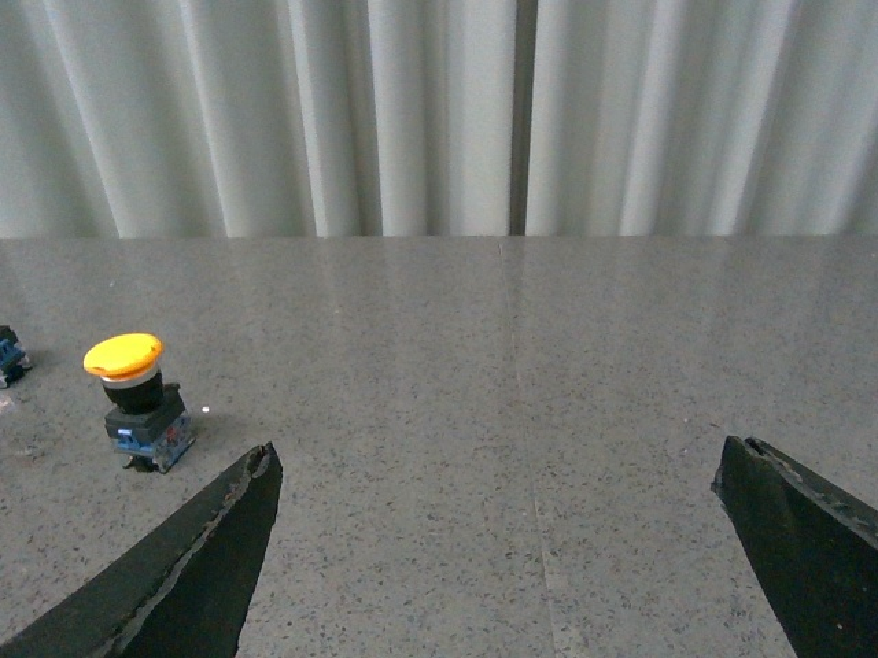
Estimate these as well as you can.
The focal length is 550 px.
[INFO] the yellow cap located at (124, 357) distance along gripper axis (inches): 6
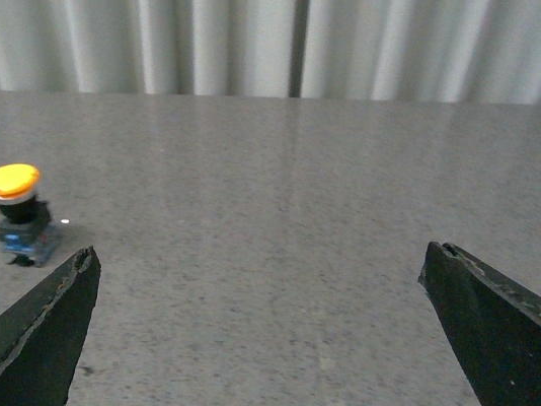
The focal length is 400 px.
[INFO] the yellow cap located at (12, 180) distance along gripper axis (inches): 6
